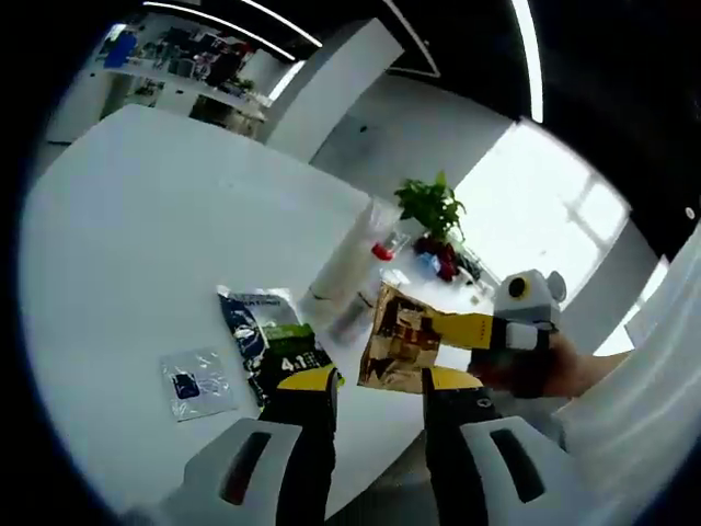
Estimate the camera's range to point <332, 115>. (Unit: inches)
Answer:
About 92.8 inches.
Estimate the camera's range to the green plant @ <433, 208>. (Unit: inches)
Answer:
About 37.6 inches.
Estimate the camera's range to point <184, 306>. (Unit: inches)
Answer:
About 7.3 inches.
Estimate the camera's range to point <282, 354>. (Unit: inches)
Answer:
About 9.2 inches.
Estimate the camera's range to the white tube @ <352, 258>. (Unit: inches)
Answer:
About 11.3 inches.
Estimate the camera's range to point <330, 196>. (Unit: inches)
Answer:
About 34.8 inches.
